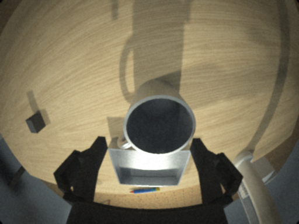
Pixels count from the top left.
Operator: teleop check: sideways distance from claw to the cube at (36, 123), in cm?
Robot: left 28.2 cm
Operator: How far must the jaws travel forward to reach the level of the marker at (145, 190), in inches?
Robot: ~3.1 in
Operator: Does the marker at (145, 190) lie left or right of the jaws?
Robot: left
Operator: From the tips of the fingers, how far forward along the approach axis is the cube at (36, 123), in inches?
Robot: ~2.5 in
